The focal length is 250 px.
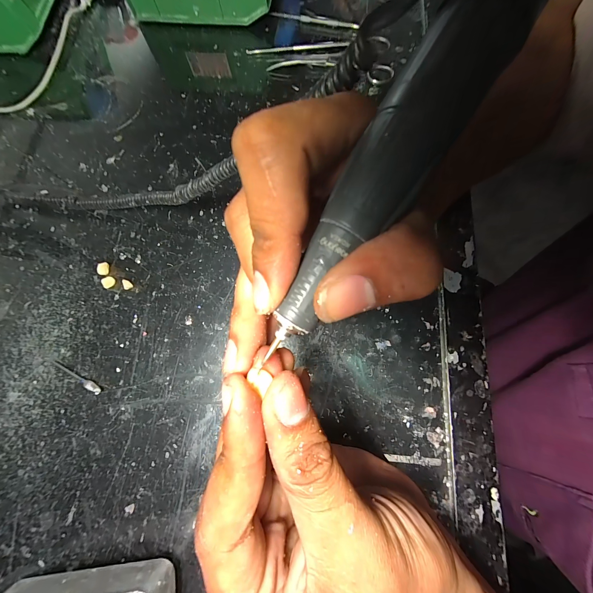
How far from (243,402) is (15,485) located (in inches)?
9.72

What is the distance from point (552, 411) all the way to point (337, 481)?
0.196 metres

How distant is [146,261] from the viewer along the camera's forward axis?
229 millimetres

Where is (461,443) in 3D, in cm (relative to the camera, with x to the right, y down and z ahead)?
(12.4, 11.0, 18.7)

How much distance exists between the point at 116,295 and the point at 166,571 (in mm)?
201

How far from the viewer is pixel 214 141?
0.842ft

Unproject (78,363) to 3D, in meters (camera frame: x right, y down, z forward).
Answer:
(-0.183, 0.056, 0.208)

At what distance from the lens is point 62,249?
9.17 inches

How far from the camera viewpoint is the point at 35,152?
10.25 inches

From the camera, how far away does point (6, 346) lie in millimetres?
212

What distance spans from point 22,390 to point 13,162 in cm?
23.2

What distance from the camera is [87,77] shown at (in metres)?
0.284

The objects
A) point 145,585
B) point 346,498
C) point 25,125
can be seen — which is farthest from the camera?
point 25,125

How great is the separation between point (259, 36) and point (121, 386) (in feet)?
1.352

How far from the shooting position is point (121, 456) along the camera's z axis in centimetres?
18.9

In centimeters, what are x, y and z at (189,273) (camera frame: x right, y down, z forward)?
(-9.7, -2.1, 22.6)

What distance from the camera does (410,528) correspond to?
0.090m

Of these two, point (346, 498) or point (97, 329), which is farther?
point (97, 329)

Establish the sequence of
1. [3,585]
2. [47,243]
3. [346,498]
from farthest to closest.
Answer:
[47,243] > [3,585] > [346,498]

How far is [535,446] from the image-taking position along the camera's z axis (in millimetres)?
192

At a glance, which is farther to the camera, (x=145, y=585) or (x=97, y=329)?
(x=97, y=329)

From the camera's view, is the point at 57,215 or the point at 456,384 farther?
the point at 57,215

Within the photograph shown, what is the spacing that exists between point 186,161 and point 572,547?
0.420m
